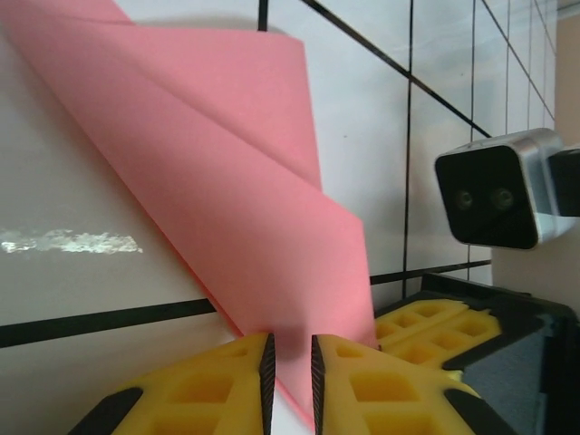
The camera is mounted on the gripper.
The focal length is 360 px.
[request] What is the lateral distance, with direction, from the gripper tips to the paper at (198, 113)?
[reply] Compared with the fingertips, the paper at (198, 113) sits off to the side by 1.0 inches left.
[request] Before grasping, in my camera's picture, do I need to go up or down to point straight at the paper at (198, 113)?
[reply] For the jaws to point directly at the paper at (198, 113), the camera frame direction is up.
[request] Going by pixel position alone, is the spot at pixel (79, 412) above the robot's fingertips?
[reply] No.
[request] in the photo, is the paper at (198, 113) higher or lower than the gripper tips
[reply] The paper at (198, 113) is higher in the photo.
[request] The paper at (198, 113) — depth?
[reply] Along the camera's viewing axis, the paper at (198, 113) is 3.6 inches out.
